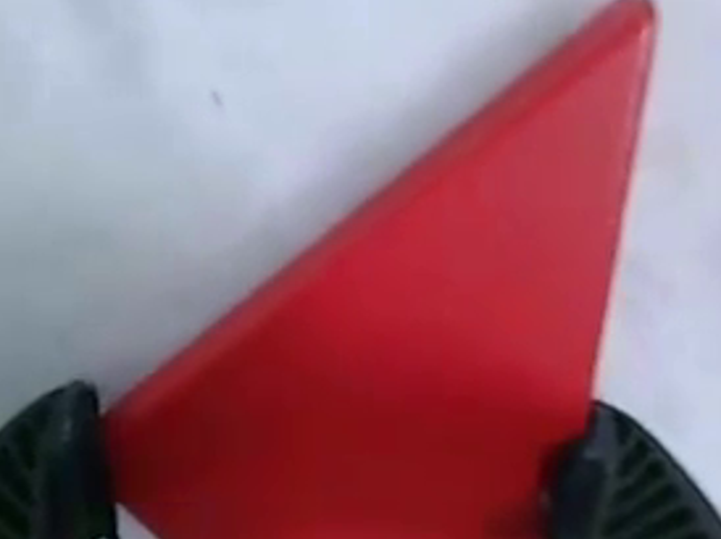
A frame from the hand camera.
please estimate depth for the surface at column 448, row 95
Reply in plain English. -> The range from the camera to the surface at column 448, row 95 is 108 mm.
please estimate depth for the surface at column 453, row 153
Reply in plain English. -> The range from the camera to the surface at column 453, row 153 is 106 mm.
please estimate depth for the surface at column 714, row 429
Reply in plain English. -> The range from the camera to the surface at column 714, row 429 is 122 mm.
please estimate depth for the surface at column 227, row 77
Reply in plain English. -> The range from the camera to the surface at column 227, row 77 is 108 mm.
please estimate depth for the red triangle at column 443, row 303
Reply in plain English. -> The range from the camera to the red triangle at column 443, row 303 is 110 mm.
